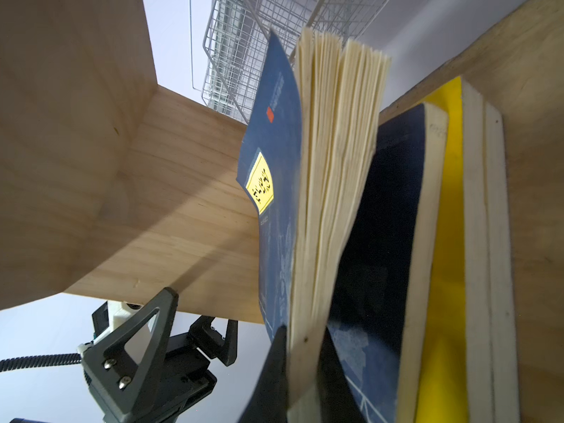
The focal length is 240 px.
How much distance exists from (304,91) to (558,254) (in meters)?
0.106

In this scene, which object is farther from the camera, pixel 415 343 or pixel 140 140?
pixel 140 140

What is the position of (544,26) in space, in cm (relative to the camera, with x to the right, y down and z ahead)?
(12.4, -8.2, 10.0)

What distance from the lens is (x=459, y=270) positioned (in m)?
0.083

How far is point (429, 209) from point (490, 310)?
3.9 centimetres

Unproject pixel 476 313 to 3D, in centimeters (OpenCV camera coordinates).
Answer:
(6.9, 3.4, 7.9)

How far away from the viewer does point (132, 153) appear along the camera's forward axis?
24.3 centimetres

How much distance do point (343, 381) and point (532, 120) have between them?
0.129 m

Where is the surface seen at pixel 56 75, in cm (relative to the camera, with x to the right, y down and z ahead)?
(-11.2, -6.4, 12.6)

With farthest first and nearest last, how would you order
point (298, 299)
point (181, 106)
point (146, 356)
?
point (181, 106), point (146, 356), point (298, 299)

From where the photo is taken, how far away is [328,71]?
74mm

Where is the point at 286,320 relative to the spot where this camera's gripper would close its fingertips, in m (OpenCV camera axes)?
(-0.005, -0.013, -0.015)

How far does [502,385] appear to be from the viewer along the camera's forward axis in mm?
79

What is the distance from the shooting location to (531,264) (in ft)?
0.279

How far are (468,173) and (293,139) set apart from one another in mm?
72

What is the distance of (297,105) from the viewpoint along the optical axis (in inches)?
2.97

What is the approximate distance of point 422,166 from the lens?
0.315 feet

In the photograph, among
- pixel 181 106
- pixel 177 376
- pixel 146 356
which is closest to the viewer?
pixel 146 356

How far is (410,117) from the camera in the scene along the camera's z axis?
108 mm

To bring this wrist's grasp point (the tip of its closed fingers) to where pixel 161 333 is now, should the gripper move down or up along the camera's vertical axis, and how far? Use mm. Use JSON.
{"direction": "down", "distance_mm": 43}

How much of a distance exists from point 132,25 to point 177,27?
0.816ft

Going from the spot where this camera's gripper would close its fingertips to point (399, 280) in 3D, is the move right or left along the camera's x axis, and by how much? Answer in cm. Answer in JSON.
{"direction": "right", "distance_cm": 4.2}

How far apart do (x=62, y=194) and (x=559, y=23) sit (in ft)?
0.929

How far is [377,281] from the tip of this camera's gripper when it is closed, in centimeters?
4.3

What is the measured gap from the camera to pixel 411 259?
0.091 meters

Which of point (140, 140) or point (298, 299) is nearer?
point (298, 299)

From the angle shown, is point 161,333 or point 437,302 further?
point 161,333
